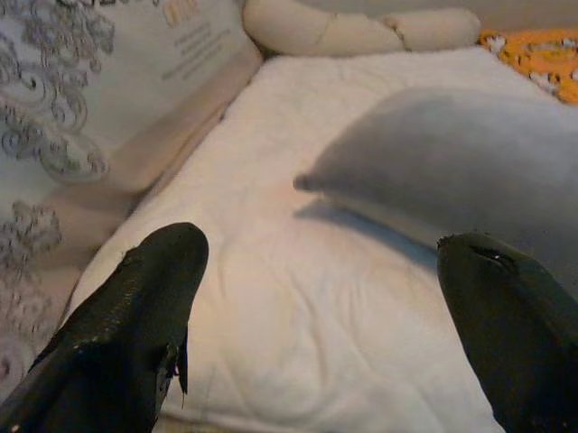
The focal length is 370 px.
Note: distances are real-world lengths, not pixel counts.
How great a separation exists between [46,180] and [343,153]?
34.1cm

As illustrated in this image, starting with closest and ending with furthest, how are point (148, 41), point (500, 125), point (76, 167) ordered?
point (500, 125) < point (76, 167) < point (148, 41)

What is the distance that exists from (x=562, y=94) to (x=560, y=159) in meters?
0.638

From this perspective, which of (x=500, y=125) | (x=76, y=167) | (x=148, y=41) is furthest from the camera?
(x=148, y=41)

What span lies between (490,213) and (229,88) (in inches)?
29.51

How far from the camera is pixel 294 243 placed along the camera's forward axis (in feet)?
1.554

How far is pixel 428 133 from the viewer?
1.247 feet

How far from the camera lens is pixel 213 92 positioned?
0.867 metres

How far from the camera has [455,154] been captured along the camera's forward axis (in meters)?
0.359

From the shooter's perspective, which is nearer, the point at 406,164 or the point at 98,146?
the point at 406,164

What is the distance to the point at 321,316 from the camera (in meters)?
0.392

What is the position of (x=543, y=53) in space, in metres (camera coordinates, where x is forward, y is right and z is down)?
(1.015, 0.681, -0.452)

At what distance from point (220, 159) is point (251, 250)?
0.873 ft

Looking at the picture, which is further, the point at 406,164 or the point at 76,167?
the point at 76,167

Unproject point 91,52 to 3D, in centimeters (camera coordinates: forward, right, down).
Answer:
(51.8, -27.7, -23.2)

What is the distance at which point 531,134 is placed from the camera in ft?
1.133

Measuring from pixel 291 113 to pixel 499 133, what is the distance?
540 mm

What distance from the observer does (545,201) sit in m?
0.310

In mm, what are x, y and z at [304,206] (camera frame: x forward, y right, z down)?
(539, 19, -19)

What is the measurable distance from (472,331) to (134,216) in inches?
21.15

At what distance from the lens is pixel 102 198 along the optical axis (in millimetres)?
514

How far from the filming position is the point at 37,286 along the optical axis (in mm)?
399

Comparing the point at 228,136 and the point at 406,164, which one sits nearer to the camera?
the point at 406,164
